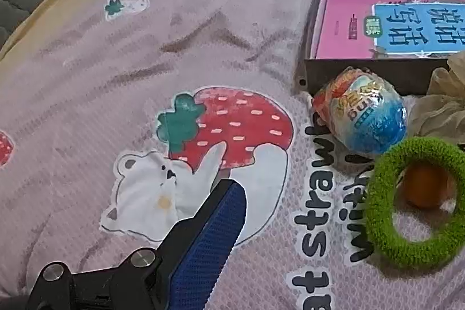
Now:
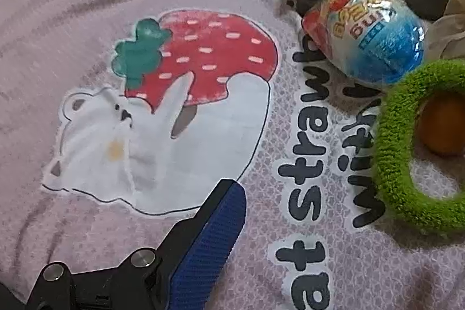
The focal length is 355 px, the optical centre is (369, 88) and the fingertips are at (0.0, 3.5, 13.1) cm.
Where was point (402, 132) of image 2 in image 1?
[385, 193]
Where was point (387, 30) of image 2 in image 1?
[375, 113]
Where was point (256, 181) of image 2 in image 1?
[277, 227]
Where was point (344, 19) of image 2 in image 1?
[343, 105]
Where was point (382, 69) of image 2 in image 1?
[372, 143]
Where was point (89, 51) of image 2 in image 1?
[135, 120]
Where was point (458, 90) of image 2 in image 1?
[428, 159]
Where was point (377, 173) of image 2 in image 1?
[367, 222]
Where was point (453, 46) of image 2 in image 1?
[429, 122]
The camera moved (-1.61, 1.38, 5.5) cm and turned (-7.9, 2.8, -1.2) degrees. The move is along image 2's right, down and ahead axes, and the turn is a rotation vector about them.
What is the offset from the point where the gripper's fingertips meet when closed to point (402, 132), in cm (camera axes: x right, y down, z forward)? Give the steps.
Same point in image 1: (385, 193)
Lens distortion: small
With the camera's turn undone = (385, 193) rotated by (7.9, -2.8, 1.2) degrees = (366, 142)
Disparity in x = 366 - 402 = -36 px
Pixels from centre = 366 - 369 = -3 px
Depth = (focal length * move right - pixels from centre * move ahead) / disparity = (355 * (-1.61) - (-3) * 5.5) / (-36) = (-571.55 - (-16.5)) / (-36) = -555.05 / (-36) = 15.4 cm
Right of the camera = (x - centre x) * depth / focal length = (402 - 369) * 15.4 / 355 = 1.4 cm
Down from the camera = (y - centre y) * depth / focal length = (132 - 88) * 15.4 / 355 = 1.9 cm
Offset = (right, down, depth) - fingertips = (1.4, 1.9, 15.4) - (0.0, 3.5, 13.1) = (1.4, -1.6, 2.3) cm
Between the fingers? no
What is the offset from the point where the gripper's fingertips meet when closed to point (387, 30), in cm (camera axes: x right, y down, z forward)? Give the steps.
Same point in image 1: (375, 113)
Lens distortion: small
With the camera's turn undone = (375, 113) rotated by (7.9, -2.8, 1.2) degrees = (358, 64)
Disparity in y = 64 - 30 = 34 px
Pixels from centre = 64 - 88 = -24 px
Depth = (focal length * move down - pixels from centre * move ahead) / disparity = (355 * 1.38 - (-24) * 5.5) / 34 = (489.9 - (-132)) / 34 = 621.9 / 34 = 18.3 cm
Right of the camera = (x - centre x) * depth / focal length = (387 - 369) * 18.3 / 355 = 0.9 cm
Down from the camera = (y - centre y) * depth / focal length = (30 - 88) * 18.3 / 355 = -3.0 cm
Offset = (right, down, depth) - fingertips = (0.9, -3.0, 18.3) - (0.0, 3.5, 13.1) = (0.9, -6.5, 5.2) cm
Between the fingers? no
